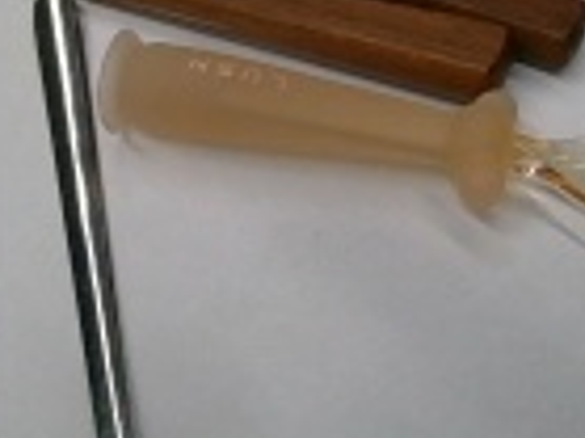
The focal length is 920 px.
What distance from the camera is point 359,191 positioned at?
6.77 inches

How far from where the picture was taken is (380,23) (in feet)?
0.599

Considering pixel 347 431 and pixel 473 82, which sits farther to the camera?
pixel 473 82

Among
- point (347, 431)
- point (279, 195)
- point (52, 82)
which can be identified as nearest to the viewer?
point (347, 431)

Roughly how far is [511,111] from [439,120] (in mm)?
14

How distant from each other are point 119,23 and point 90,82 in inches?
0.71

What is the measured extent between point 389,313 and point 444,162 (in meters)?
0.030

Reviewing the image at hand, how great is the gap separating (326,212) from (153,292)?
35 millimetres

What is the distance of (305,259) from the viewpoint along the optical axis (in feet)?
0.540

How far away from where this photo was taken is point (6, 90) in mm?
195

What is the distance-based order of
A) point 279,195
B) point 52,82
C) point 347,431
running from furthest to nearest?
point 52,82
point 279,195
point 347,431

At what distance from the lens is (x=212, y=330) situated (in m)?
0.158

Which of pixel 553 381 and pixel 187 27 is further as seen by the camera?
pixel 187 27

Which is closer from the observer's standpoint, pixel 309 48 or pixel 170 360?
pixel 170 360

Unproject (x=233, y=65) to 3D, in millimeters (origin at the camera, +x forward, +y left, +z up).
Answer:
(172, 11, 29)

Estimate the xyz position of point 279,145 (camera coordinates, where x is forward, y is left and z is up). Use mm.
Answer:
(174, 2, 14)

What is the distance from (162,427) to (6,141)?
2.89 inches

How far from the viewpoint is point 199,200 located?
0.174 meters

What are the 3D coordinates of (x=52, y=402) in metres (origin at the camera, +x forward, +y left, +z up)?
(0.152, 0.039, -0.030)

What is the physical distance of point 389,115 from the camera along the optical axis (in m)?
0.168

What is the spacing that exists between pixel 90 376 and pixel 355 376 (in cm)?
4.4

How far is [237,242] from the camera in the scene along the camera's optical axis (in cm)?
16.8

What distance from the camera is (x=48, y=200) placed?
177mm
